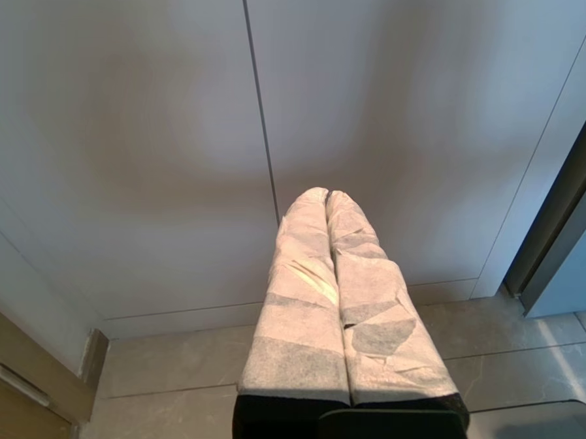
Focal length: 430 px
point (508, 220) compared to point (509, 423), nearer - Point (509, 423)
point (78, 334) distance from viewpoint - 916 millimeters
estimated 3D distance, point (490, 27) to point (127, 14) - 464 millimeters
estimated depth of point (490, 27) - 582 millimeters
closest to lens, point (127, 14) or point (135, 430) - Point (127, 14)
